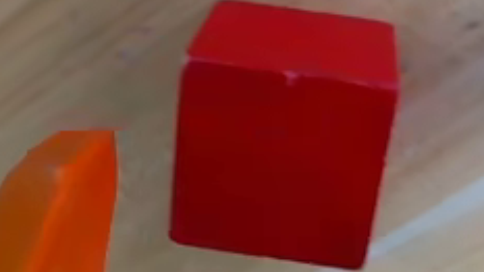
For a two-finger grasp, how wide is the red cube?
Best guess: 3.8 centimeters.
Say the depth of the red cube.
Somewhere near 14.7 centimeters.
